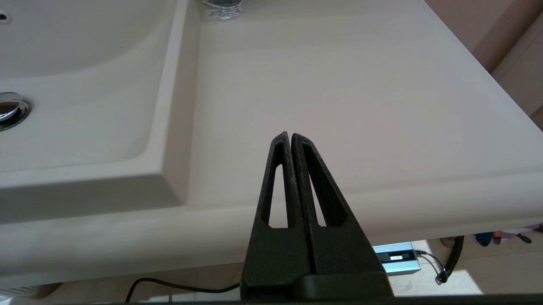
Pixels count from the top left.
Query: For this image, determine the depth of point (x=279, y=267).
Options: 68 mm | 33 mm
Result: 68 mm
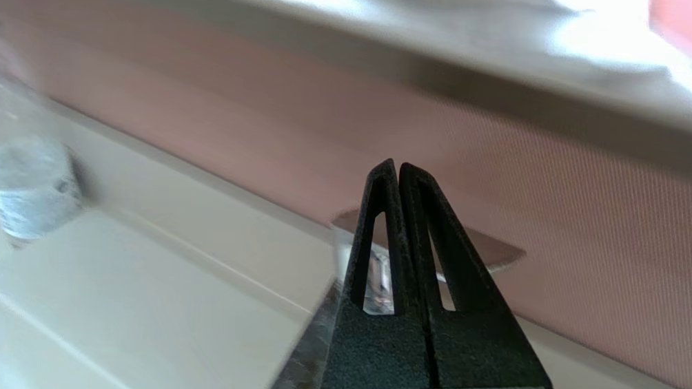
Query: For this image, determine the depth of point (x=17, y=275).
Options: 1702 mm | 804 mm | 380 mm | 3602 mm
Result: 380 mm
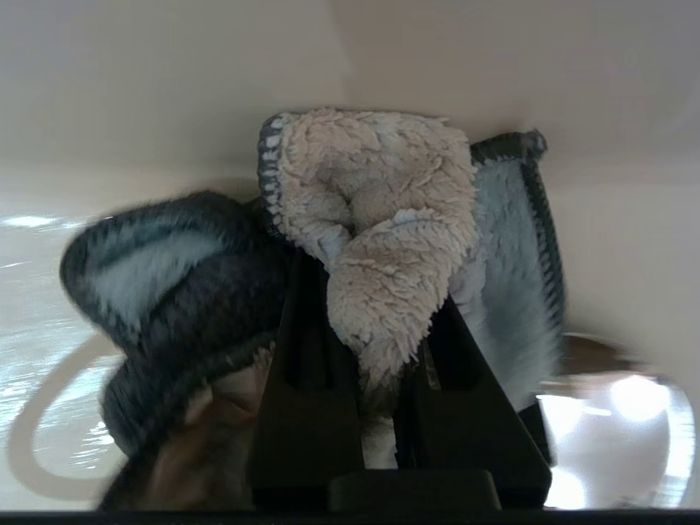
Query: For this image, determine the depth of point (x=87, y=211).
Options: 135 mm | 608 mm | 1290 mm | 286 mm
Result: 135 mm
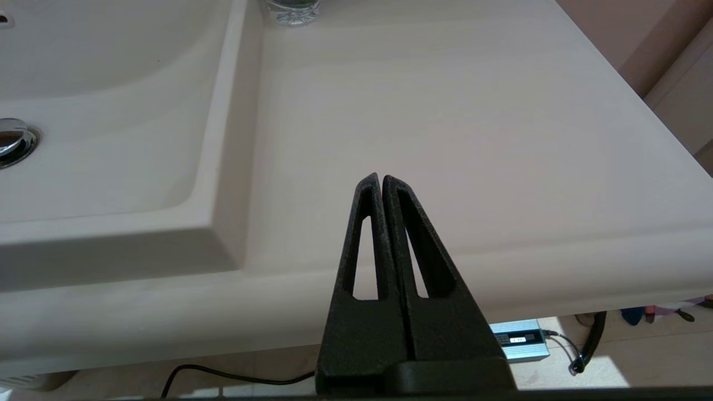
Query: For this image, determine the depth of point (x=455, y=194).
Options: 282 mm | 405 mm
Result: 282 mm
